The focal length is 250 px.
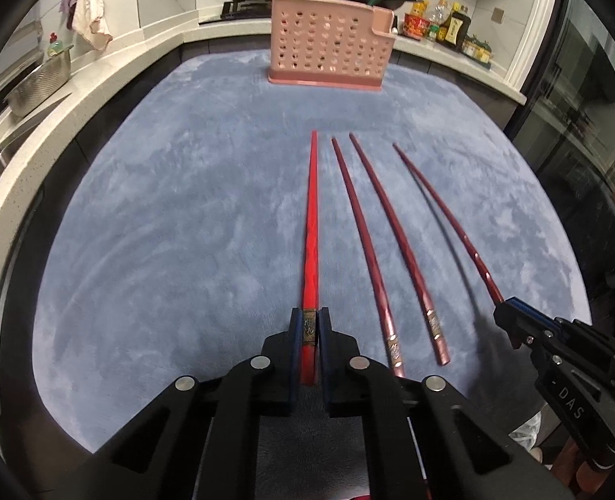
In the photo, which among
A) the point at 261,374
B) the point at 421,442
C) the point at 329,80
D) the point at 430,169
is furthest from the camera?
the point at 329,80

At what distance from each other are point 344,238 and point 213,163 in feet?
0.463

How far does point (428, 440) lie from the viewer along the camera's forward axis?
0.046m

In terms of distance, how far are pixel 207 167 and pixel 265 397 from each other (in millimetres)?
206

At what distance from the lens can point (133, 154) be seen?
217mm

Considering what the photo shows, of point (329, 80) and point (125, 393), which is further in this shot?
point (329, 80)

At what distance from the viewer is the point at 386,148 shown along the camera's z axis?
0.808 ft

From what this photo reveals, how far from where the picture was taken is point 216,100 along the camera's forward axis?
276mm

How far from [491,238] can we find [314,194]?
18.4 cm

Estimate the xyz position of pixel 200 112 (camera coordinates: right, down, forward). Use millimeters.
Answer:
(-137, -175, 259)

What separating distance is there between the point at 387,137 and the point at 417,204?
10.2 centimetres

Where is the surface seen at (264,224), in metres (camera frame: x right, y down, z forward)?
(-0.033, -0.019, 0.183)

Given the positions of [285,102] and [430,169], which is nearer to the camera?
[430,169]

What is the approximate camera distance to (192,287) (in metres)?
0.154

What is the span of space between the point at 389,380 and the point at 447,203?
20.8cm

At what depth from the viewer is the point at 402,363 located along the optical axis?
14.0 centimetres

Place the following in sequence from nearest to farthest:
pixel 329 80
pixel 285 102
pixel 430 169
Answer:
1. pixel 430 169
2. pixel 285 102
3. pixel 329 80

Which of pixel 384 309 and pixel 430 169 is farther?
pixel 430 169

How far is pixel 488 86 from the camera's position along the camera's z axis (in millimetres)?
602

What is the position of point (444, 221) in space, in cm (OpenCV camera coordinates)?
(12.6, -2.6, 20.3)

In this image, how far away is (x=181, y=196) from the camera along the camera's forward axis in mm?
190

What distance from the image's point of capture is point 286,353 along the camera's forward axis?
0.085 m

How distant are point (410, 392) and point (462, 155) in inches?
12.60
